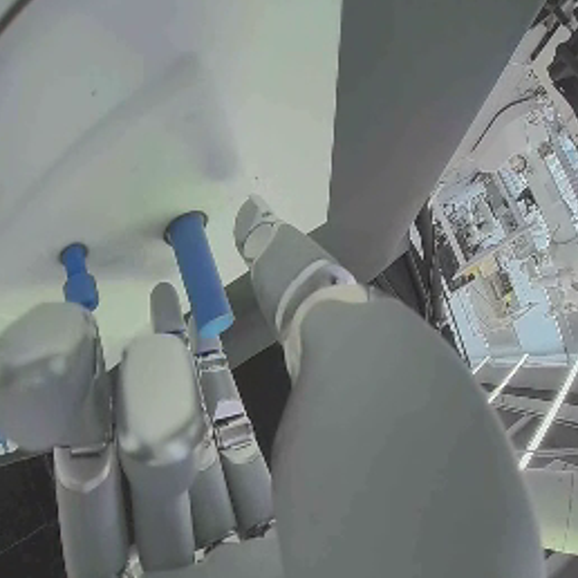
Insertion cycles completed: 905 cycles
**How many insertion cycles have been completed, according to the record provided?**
A total of 905 cycles have been completed.

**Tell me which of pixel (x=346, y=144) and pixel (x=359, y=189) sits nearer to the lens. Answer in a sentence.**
The closer one is pixel (x=346, y=144).

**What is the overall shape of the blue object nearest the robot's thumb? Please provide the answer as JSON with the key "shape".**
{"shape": "cylindrical"}

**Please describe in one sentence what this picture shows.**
A grey robotic hand is positioned beside a pale panel from which two blue pegs protrude, with a cluttered, brightly lit area visible in the background on the right.

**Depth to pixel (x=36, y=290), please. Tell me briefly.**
Approximately 10.5 cm.

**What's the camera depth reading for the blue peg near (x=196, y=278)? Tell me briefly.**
Approximately 12.7 cm.

